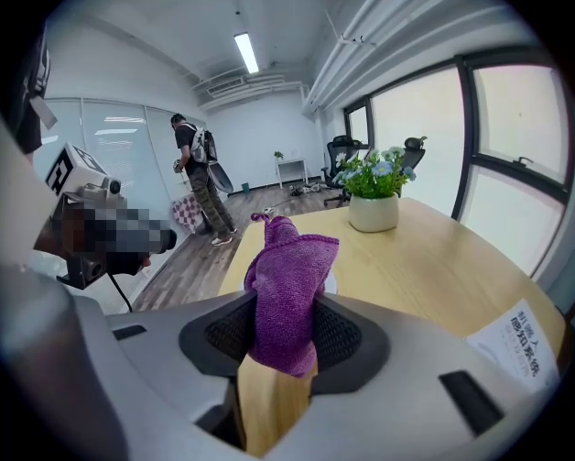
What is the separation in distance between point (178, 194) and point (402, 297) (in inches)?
116.60

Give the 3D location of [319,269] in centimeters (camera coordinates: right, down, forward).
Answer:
(1.9, 2.4, 8.3)

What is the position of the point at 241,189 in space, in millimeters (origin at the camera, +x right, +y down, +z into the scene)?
(-1535, -1367, 4358)

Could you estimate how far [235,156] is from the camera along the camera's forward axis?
378.5cm

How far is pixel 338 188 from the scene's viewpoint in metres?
1.81

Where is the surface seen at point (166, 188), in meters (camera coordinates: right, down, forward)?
(-2.019, -0.692, 1.804)

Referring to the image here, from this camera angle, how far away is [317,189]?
309.5 cm

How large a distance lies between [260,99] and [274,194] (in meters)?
2.83

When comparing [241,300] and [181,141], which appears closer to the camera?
[241,300]

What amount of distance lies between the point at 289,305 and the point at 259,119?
4.62 meters

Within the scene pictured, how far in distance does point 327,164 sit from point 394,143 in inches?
85.80

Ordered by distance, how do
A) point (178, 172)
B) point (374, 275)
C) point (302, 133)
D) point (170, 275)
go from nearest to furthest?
point (374, 275)
point (178, 172)
point (170, 275)
point (302, 133)

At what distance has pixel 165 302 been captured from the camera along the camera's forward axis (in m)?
1.02

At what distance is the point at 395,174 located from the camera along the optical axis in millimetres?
239

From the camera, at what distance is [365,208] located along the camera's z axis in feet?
0.90

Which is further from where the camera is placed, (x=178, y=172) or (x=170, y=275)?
(x=170, y=275)

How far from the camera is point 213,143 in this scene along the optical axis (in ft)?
4.68

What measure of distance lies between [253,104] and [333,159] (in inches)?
122.45

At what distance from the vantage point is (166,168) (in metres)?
1.78

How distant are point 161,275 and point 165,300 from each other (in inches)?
21.23

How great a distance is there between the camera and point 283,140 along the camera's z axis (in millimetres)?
3623

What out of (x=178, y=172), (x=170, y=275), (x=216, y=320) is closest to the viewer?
(x=216, y=320)

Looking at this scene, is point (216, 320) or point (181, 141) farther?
point (181, 141)
